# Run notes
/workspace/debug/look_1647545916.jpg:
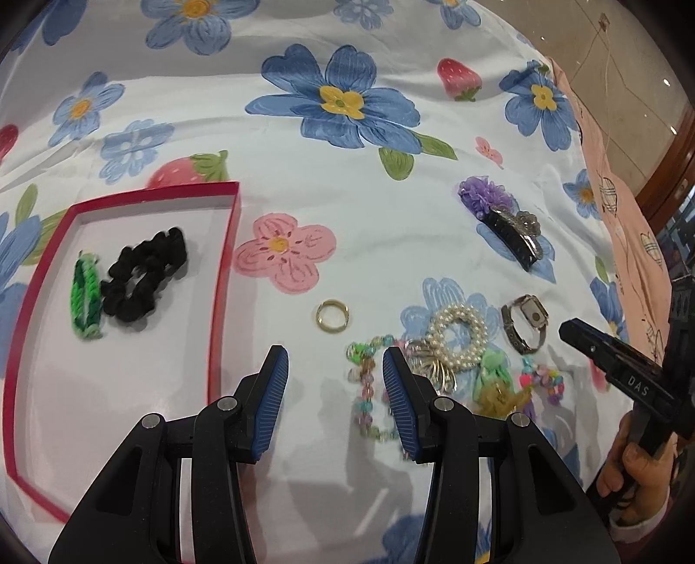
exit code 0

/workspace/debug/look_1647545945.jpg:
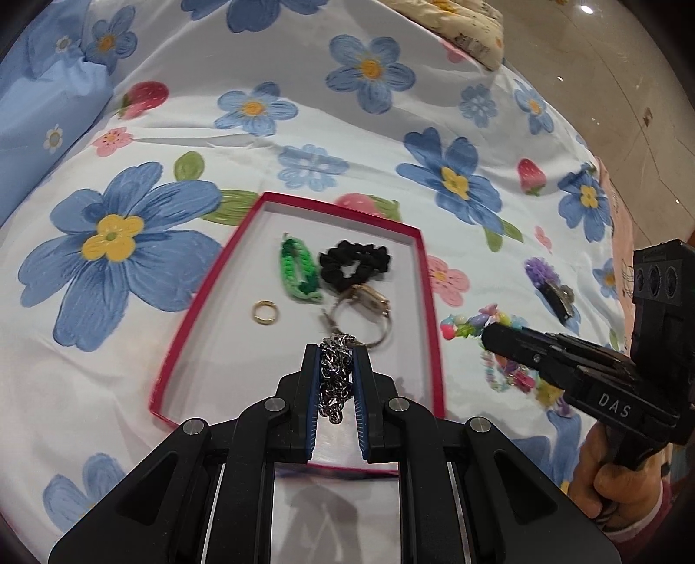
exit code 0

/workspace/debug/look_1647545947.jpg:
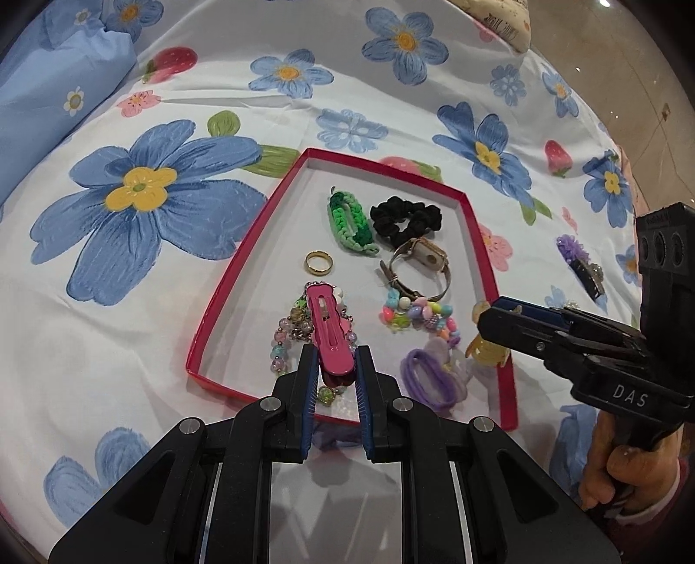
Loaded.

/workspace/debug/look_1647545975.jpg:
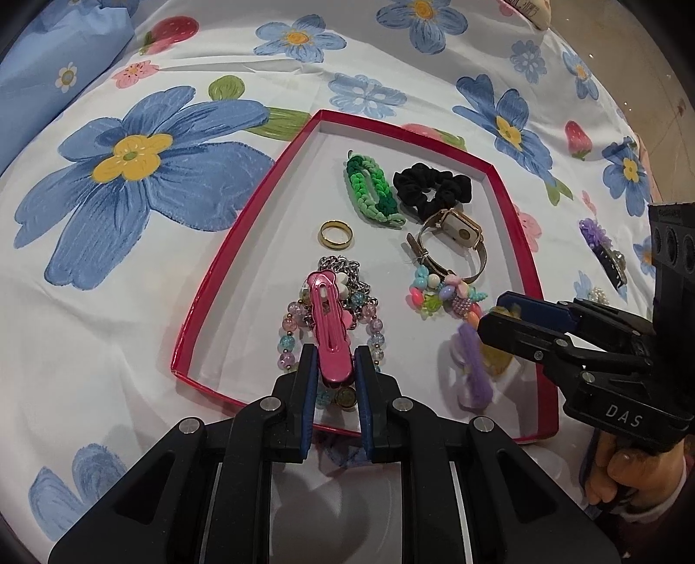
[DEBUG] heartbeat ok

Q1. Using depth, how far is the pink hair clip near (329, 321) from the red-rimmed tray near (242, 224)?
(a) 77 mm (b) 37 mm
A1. (a)

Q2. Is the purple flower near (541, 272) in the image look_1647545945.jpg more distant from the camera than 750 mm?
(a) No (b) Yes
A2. (a)

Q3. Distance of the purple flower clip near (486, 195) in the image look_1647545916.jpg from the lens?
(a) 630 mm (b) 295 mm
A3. (b)

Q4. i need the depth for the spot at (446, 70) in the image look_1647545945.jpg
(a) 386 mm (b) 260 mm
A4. (a)

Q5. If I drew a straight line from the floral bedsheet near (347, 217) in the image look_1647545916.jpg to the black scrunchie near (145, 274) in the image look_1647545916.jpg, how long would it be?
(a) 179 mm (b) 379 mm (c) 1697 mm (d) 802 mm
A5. (a)

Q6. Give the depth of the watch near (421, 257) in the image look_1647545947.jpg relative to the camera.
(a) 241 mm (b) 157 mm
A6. (a)

